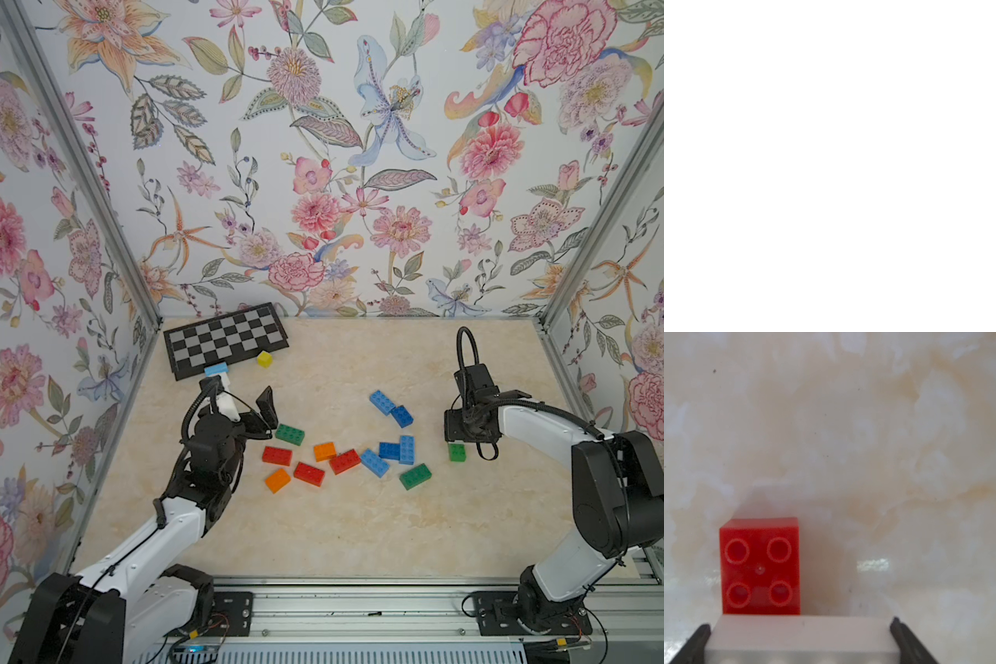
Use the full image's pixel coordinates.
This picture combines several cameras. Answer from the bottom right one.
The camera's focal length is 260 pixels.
<question>From the camera, how far is the counter at 839,410? Roughly is fine. Say it as you would aloud.</question>
<answer>one hundred twenty-three millimetres</answer>
<question>For this image, determine the depth of the small red brick at 759,566. Roughly is fine. Say it as you would aloud.</question>
<answer>one hundred one millimetres</answer>
<question>For my depth test, please say which of the spot at 725,576 and the spot at 900,575 is the farther object.</question>
<answer>the spot at 900,575</answer>
<question>What's the range from the camera to the spot at 749,442? Roughly is fine. Say it as you would aloud.</question>
<answer>one hundred eighteen millimetres</answer>
<question>Which is farther away in this picture, the spot at 989,610 or the spot at 682,518?</question>
<answer>the spot at 989,610</answer>
<question>Does the spot at 839,639 appear closer to the camera than the spot at 920,334 in this picture?</question>
<answer>yes</answer>
<question>How far do you reckon the counter at 839,410 is from the small red brick at 759,566? Roughly is fine. Say it as you would aloud.</question>
<answer>seventy-four millimetres</answer>
